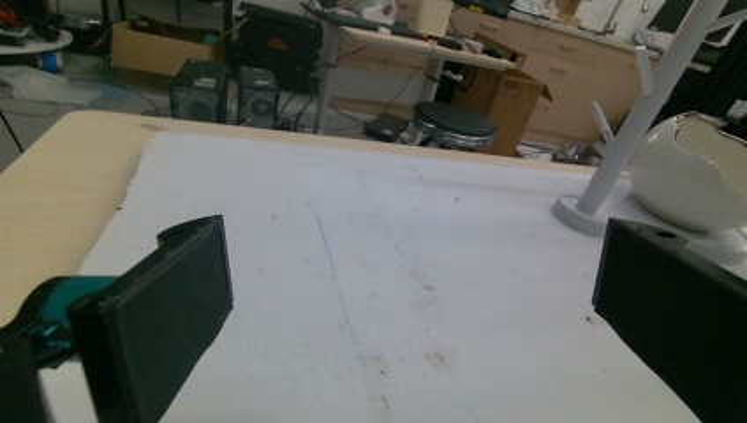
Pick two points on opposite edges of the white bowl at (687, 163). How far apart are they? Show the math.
True span: about 13.0 cm
Edge pixels: (687, 113), (687, 228)
Apparent span = 228 - 113 = 115 px
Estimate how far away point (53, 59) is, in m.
2.315
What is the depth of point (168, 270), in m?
0.062
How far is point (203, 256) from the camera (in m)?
0.074
